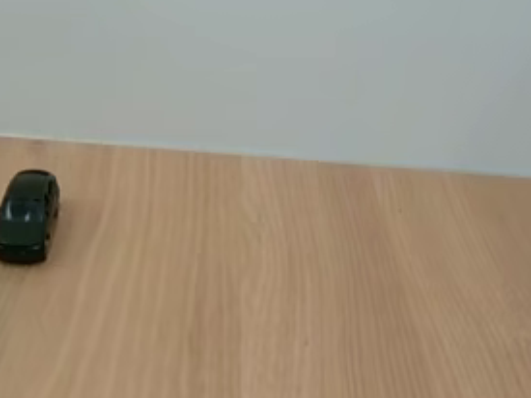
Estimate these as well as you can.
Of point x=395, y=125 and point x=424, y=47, point x=424, y=47 is higher.
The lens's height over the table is 22.1 cm.
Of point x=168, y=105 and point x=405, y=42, point x=405, y=42 is higher.
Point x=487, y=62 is 7.4 cm above the table.
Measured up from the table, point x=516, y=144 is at 2.3 cm.
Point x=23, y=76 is 4.1 cm above the table.
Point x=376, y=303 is 0.0 cm above the table.
